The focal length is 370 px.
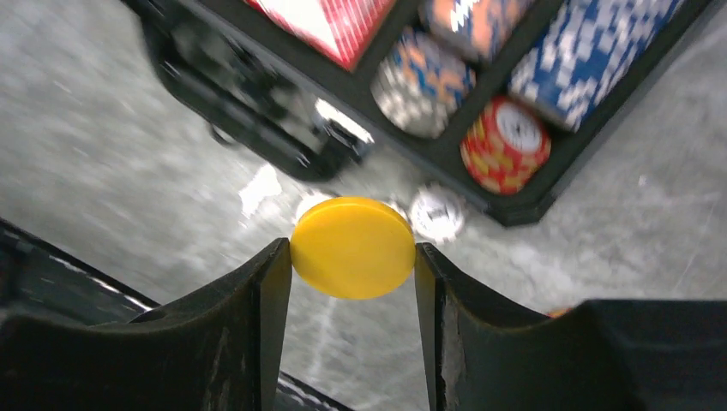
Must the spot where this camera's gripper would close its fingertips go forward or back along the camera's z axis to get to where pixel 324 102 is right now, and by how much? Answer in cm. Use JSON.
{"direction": "forward", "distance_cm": 3.5}

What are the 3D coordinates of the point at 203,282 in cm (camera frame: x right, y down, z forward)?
(-12.4, 5.8, 27.6)

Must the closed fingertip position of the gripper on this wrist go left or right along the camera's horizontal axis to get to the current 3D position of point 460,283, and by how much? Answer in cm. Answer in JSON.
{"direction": "right", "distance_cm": 2.9}

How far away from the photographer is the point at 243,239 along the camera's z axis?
26.4 centimetres

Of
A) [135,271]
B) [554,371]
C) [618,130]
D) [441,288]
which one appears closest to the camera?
[554,371]

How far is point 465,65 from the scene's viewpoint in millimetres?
170

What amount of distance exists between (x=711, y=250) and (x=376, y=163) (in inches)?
8.64

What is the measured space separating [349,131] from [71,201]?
0.746ft

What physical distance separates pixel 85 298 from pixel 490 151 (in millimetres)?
317

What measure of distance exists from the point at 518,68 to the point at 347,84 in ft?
0.262

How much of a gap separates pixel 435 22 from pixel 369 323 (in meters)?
0.200

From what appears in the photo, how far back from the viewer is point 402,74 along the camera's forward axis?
16.6 cm

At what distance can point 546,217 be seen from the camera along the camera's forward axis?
9.39 inches

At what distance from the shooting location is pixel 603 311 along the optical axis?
0.036 metres

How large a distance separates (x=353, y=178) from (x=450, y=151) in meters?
0.080

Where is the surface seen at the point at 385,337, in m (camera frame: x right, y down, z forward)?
(0.011, 0.098, 0.271)

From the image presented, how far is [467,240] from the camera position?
0.247m

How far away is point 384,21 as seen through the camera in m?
0.170

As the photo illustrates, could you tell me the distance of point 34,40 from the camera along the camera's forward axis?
24.4cm

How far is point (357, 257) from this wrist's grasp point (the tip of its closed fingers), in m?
0.003

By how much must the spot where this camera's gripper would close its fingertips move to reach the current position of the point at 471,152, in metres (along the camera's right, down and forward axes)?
(0.055, -0.043, 0.031)

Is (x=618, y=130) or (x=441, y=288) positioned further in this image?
(x=618, y=130)

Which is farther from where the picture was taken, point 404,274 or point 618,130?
point 618,130

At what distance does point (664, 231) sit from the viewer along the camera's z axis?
0.233m

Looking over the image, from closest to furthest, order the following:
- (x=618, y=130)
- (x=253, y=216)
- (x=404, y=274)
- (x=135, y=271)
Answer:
(x=404, y=274), (x=618, y=130), (x=253, y=216), (x=135, y=271)

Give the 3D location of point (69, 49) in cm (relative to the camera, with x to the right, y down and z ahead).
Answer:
(-19.9, -10.2, 24.3)

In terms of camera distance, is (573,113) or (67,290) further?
(67,290)
